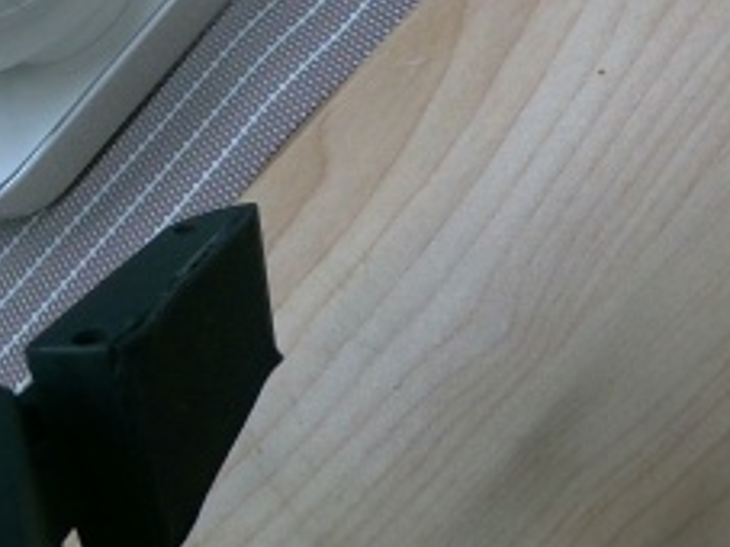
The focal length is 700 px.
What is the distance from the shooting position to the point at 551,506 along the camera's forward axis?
12.9 centimetres

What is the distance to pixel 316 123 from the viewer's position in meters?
0.181

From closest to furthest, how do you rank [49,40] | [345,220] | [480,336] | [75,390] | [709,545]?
[75,390], [709,545], [480,336], [345,220], [49,40]

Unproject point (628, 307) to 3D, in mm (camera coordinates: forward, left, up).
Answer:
(132, -52, -7)

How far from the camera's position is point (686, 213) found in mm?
132

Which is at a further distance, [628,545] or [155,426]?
[628,545]

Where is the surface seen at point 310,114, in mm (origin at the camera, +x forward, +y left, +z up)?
(183, 13, 41)

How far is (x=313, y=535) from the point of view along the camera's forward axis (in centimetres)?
14.9

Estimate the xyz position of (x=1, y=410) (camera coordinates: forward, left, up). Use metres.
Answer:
(0.073, 0.034, -0.013)

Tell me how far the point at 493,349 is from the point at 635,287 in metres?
0.031

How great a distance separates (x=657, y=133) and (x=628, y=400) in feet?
0.186

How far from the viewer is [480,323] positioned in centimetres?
14.5

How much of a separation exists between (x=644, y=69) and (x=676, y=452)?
0.269 ft

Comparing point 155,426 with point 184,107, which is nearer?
point 155,426

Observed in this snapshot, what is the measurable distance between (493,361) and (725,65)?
8.0 centimetres

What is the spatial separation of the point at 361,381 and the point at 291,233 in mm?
42

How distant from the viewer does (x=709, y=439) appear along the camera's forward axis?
119 millimetres

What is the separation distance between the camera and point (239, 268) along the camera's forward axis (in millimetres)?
95

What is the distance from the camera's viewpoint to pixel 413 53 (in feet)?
0.573

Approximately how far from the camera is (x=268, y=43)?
0.196 meters

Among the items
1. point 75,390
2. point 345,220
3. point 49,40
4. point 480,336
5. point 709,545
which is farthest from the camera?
point 49,40

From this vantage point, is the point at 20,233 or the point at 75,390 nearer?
the point at 75,390
